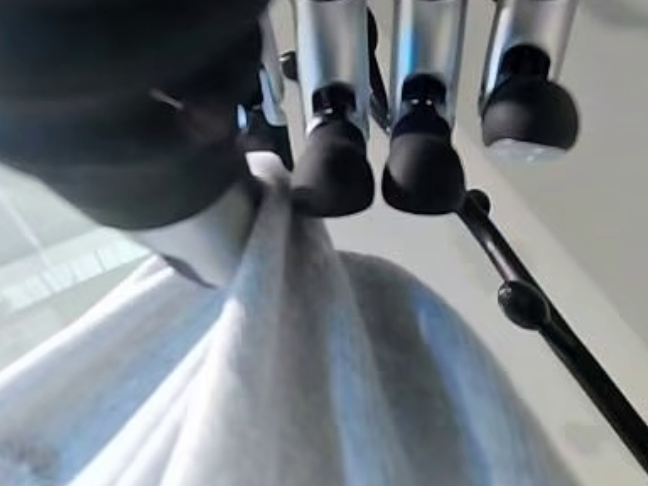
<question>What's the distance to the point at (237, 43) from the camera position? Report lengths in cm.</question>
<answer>The point at (237, 43) sits about 7.0 centimeters away.</answer>
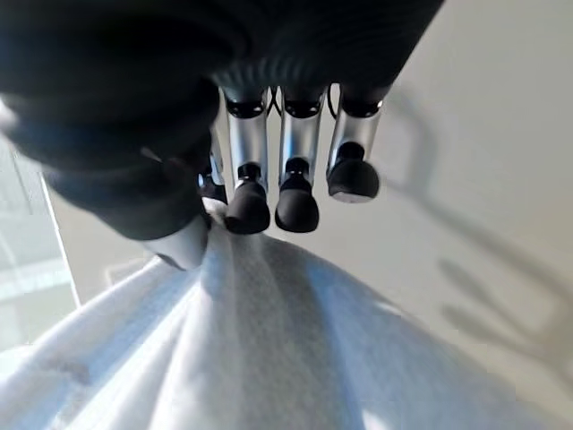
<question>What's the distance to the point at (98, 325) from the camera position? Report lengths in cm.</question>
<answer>The point at (98, 325) sits about 9.8 centimeters away.</answer>
